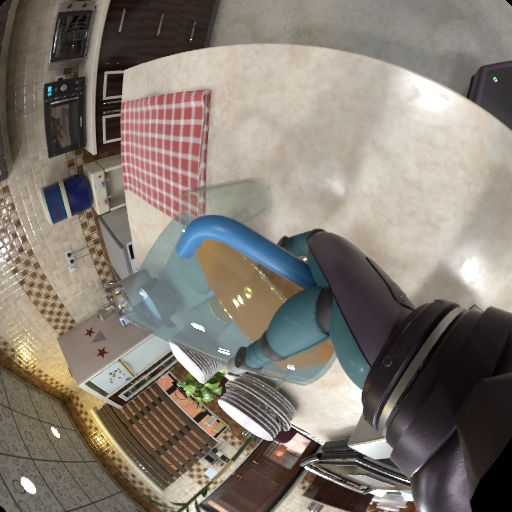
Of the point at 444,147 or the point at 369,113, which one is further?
the point at 369,113

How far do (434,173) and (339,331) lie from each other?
203mm

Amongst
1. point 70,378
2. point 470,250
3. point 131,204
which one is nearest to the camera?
point 470,250

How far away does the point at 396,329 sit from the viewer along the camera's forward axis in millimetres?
60

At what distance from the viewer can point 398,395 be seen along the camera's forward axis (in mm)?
44

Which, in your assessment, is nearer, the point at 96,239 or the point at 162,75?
the point at 162,75

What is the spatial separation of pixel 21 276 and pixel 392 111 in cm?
258.0

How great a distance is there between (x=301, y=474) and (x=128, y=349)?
3.341 metres

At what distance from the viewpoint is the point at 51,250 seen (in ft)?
4.557

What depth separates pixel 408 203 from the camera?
0.616 ft

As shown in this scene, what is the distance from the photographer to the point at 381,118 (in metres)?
0.165

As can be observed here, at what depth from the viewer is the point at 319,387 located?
429 mm

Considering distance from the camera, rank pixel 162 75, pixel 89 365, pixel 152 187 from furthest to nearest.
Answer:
1. pixel 89 365
2. pixel 152 187
3. pixel 162 75

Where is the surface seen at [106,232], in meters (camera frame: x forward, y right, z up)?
(1.551, -1.297, 0.204)

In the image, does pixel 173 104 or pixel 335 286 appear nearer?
pixel 335 286

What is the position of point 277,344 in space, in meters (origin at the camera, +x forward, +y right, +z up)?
(0.110, 0.012, -0.048)

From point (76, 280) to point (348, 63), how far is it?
2.670 metres

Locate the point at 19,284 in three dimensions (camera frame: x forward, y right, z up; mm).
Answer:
(1149, -2271, -274)

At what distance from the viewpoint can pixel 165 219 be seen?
521mm

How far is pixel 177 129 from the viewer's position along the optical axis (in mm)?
348

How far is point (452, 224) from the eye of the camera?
161 millimetres

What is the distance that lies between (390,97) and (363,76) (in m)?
0.037

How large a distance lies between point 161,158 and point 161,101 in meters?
0.131
